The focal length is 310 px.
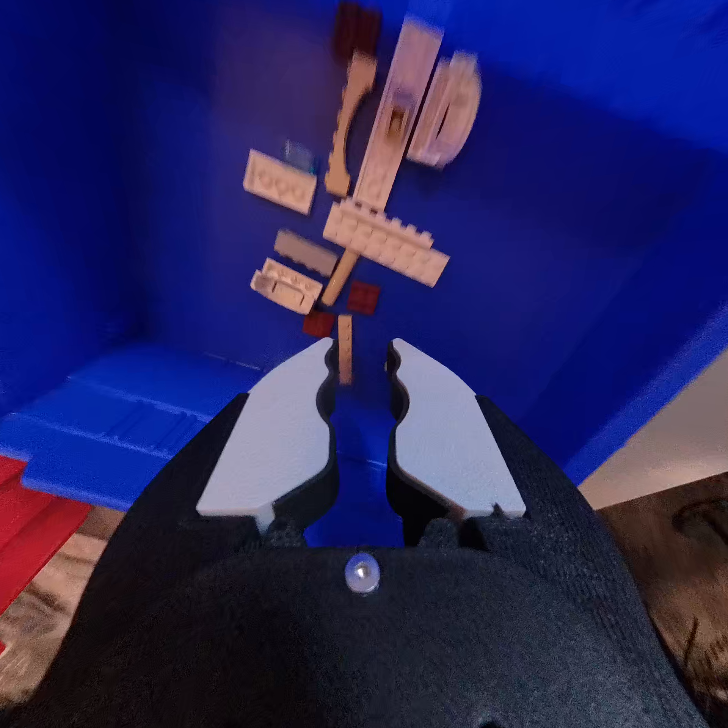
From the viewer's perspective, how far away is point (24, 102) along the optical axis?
0.363ft

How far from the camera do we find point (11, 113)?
0.356ft

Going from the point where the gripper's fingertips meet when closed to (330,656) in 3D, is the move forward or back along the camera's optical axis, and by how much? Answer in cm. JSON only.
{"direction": "back", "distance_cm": 10.3}

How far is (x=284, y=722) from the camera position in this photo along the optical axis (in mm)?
36

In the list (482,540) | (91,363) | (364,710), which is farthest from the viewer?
(91,363)

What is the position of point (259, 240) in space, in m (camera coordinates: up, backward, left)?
(0.067, -0.165, 0.056)

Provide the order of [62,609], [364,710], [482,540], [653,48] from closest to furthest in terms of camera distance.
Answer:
1. [364,710]
2. [482,540]
3. [653,48]
4. [62,609]

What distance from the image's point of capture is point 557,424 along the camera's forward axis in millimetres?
179

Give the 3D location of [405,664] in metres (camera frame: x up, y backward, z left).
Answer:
(-0.040, -0.041, -0.006)

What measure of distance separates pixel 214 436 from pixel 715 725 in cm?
317.8

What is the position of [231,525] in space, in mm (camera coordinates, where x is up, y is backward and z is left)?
(-32, -60, 26)

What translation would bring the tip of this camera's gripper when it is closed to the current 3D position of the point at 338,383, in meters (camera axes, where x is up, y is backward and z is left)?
(-0.022, -0.062, 0.017)

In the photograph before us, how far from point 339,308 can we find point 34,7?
0.504 feet

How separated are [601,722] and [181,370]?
0.210 metres

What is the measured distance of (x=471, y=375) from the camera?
7.68 inches

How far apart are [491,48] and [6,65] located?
0.568ft

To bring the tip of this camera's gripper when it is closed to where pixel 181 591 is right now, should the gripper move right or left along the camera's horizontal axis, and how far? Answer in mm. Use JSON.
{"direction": "left", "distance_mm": 28}

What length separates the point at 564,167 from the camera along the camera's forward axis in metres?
0.137

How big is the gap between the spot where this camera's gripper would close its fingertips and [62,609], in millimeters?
571

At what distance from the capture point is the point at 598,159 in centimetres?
13.4

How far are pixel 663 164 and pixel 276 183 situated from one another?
0.173 metres

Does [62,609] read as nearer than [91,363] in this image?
No

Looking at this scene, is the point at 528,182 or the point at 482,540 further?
the point at 528,182

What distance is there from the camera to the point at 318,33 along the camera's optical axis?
0.123 m

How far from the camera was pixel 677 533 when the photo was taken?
53.93 inches

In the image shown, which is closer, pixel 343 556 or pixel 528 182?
pixel 343 556

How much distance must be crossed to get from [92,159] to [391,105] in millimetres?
137
